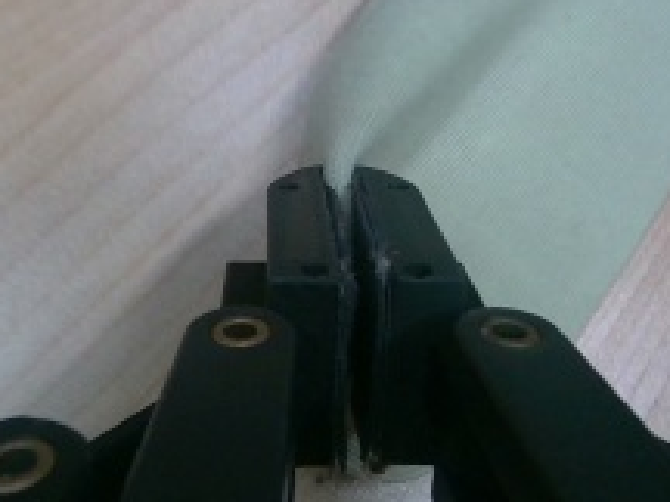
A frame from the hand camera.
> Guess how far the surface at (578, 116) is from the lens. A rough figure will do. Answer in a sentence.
It's 0.13 meters away.
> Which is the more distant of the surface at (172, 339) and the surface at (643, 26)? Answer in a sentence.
It's the surface at (643, 26).
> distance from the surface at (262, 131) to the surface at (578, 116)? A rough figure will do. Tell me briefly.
Roughly 0.06 meters in a straight line.
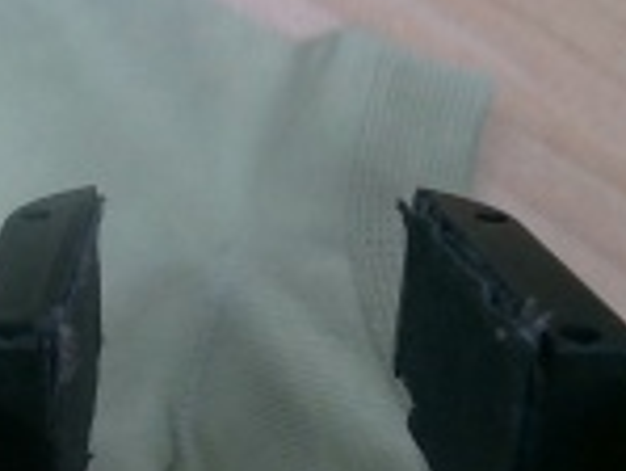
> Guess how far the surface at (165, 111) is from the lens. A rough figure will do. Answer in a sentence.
It's 0.15 meters away.
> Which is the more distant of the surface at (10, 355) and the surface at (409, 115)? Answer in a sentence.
It's the surface at (409, 115).
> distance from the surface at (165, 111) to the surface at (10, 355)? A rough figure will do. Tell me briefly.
Roughly 0.08 meters in a straight line.
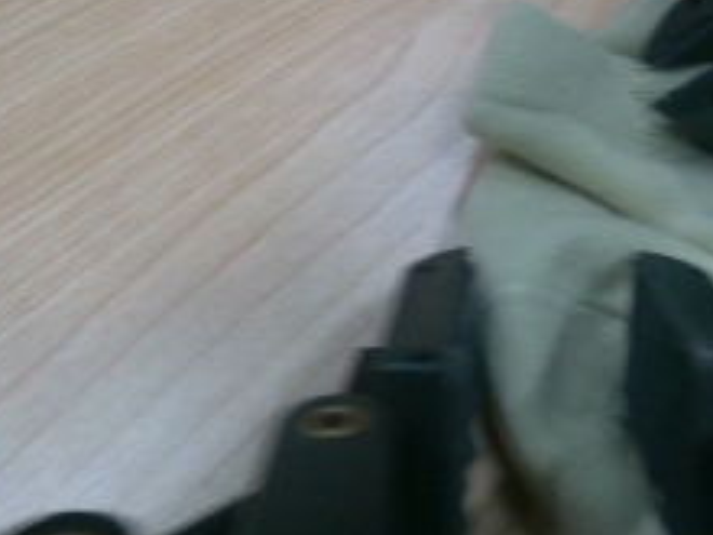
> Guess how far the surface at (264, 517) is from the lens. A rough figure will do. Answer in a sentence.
It's 0.06 meters away.
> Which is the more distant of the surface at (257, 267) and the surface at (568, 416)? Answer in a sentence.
It's the surface at (257, 267).
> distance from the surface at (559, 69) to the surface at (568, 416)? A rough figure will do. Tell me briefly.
Roughly 0.06 meters in a straight line.
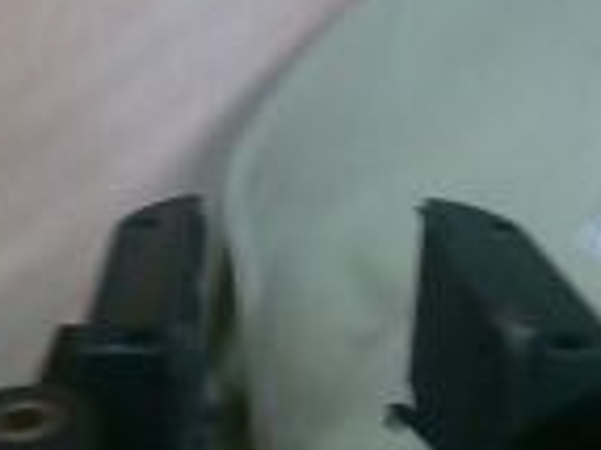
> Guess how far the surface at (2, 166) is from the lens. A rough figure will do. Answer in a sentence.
It's 0.14 meters away.
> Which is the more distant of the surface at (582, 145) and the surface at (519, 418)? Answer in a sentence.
It's the surface at (582, 145).
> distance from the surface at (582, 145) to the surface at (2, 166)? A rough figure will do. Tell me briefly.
Roughly 0.10 meters in a straight line.
